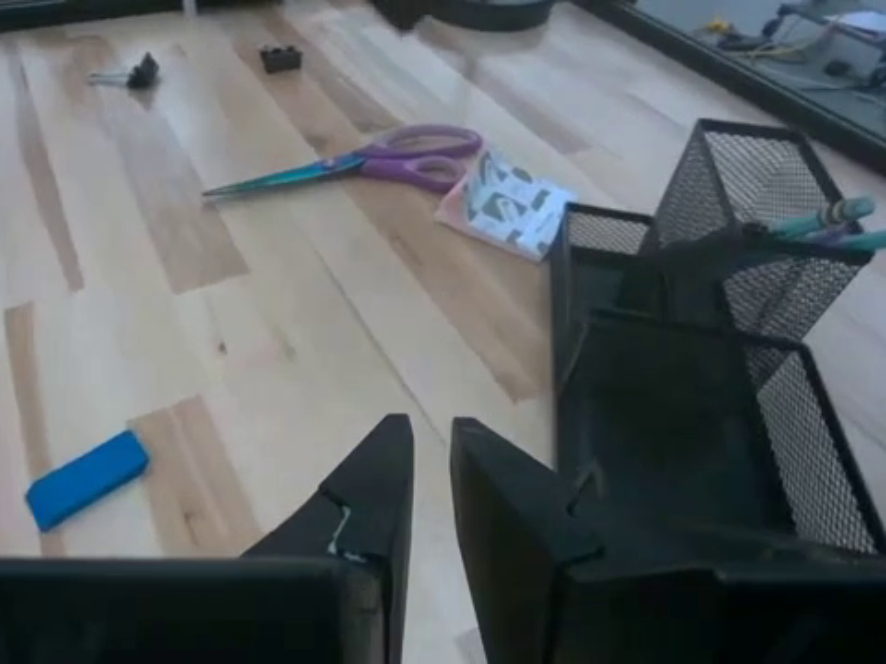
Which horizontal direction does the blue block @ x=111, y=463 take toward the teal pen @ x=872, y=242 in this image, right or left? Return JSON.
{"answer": "right"}
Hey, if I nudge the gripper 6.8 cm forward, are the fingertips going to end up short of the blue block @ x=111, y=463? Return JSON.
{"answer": true}
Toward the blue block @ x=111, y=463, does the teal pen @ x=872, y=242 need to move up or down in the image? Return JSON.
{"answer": "down"}
